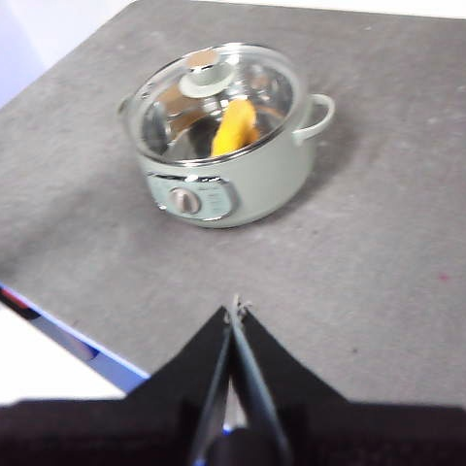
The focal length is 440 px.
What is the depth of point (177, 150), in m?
0.64
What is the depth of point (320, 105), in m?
0.55
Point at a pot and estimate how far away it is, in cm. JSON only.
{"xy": [172, 116], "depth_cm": 63.2}
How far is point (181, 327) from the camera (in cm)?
52.4
